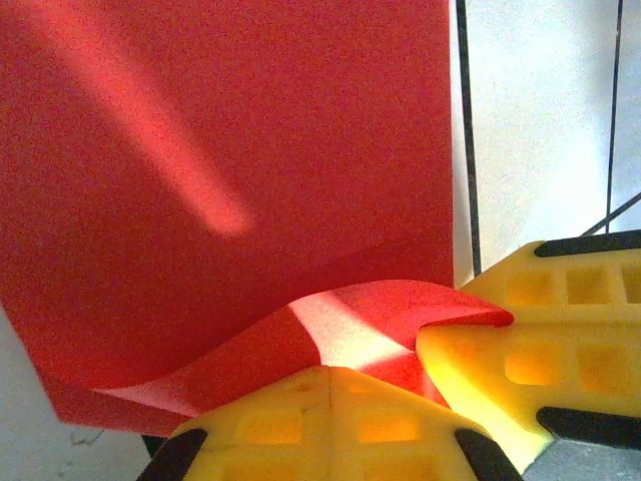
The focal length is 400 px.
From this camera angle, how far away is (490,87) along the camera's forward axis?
0.374ft

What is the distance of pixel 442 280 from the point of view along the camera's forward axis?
115 mm

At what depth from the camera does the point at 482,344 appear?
3.65 inches

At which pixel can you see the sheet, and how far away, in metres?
(230, 180), 0.073 metres

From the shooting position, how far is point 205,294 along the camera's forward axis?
7.4cm

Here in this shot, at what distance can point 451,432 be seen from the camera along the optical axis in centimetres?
6.3

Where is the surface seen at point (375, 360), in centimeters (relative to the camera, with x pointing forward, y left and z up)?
(10.1, -1.4, -3.0)

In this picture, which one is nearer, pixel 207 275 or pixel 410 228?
pixel 207 275

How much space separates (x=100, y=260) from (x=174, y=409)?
0.031 metres

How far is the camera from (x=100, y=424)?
0.067 metres

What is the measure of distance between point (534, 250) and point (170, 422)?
0.314ft

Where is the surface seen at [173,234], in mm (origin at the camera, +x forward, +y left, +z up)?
(69, 25, 1)

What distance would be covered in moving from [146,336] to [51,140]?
3.5 cm

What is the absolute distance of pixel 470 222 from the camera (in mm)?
119

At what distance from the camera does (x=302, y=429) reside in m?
0.066

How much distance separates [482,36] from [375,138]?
1.92 inches
